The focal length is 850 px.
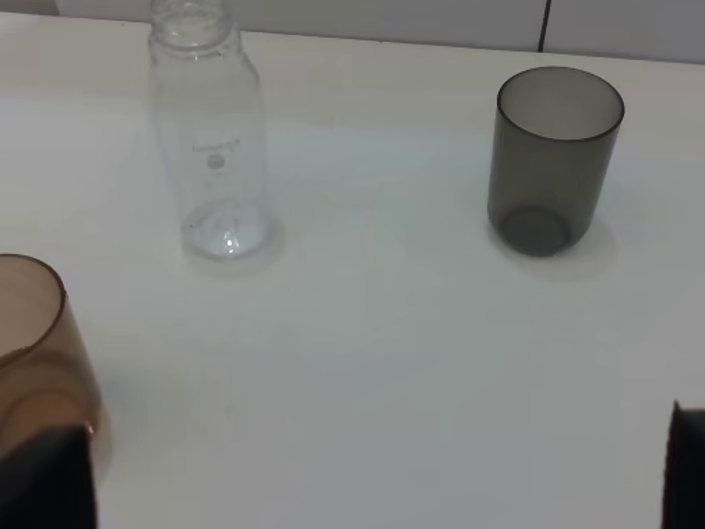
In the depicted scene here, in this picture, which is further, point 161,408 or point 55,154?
point 55,154

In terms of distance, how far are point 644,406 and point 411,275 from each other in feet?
0.496

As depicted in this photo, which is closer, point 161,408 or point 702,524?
point 702,524

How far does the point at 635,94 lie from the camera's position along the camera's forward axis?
650mm

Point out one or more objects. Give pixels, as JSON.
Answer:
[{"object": "clear bottle", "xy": [208, 122]}]

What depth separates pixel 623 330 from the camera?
49.2 centimetres

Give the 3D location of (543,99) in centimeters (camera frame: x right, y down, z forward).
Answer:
(11.9, -10.3, 53.0)

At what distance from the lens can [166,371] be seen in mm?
471

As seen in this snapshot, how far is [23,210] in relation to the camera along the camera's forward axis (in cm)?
55.5

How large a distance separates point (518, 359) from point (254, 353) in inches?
5.81

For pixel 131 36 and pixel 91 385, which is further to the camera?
pixel 131 36

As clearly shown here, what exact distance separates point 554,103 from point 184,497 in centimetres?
31.9

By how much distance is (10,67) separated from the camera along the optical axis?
66.2 centimetres

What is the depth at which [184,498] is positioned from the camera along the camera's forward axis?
1.378 ft

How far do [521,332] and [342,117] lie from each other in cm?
22.6

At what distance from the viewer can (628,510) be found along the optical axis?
1.368 feet

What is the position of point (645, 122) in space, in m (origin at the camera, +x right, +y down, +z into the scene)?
(0.215, -0.105, 0.624)

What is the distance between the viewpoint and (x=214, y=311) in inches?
19.64
